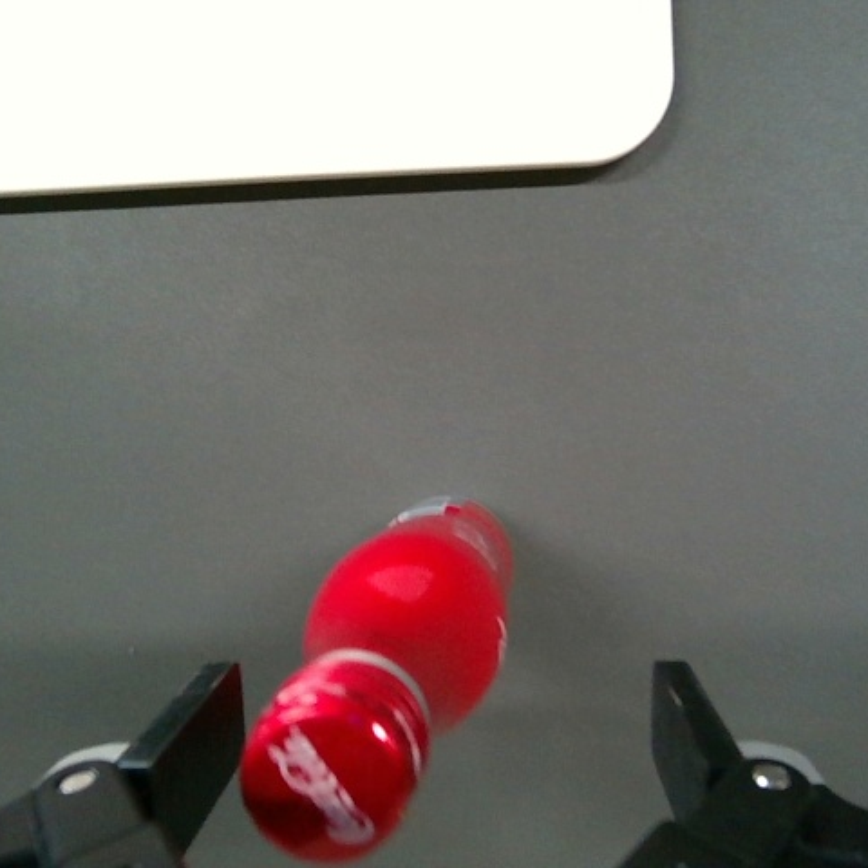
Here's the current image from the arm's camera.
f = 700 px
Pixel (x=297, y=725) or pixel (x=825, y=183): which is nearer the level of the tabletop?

pixel (x=825, y=183)

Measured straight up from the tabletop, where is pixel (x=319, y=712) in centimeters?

roughly 18.2 cm

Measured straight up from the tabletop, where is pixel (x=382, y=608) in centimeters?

roughly 13.6 cm

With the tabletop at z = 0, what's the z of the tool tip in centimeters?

roughly 13.6 cm

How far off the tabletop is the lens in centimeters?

roughly 29.0 cm

